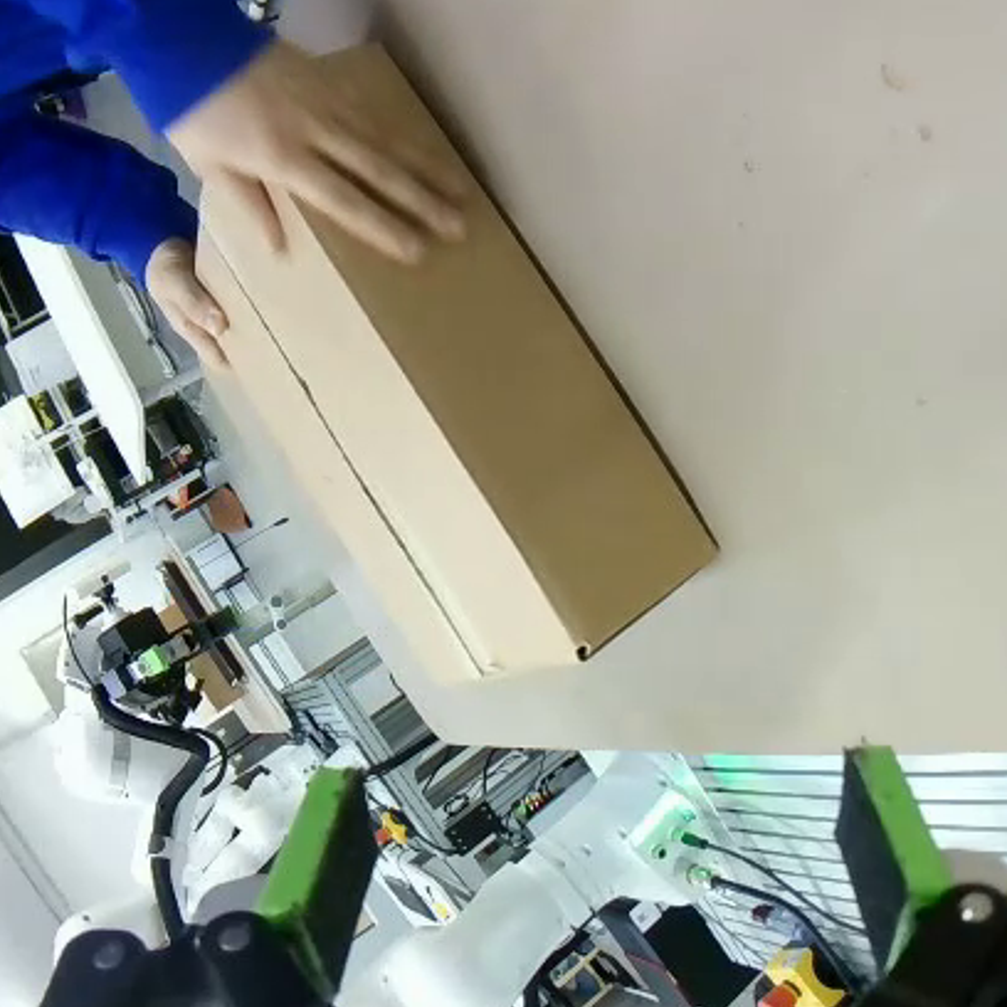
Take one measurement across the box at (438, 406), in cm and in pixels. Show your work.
Actual size ~ 27.0 cm
Edge pixels: (289, 201), (608, 640)
Size in pixels = sqrt((608 - 289)**2 + (640 - 201)**2) = 543 px
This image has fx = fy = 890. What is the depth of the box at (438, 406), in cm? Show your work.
Distance from the camera = focal length * actual size / size in pixels = 890 * 27.0 / 543 = 44.3 cm
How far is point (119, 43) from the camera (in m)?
0.347
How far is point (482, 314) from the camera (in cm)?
44.0
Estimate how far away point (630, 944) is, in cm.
227.9
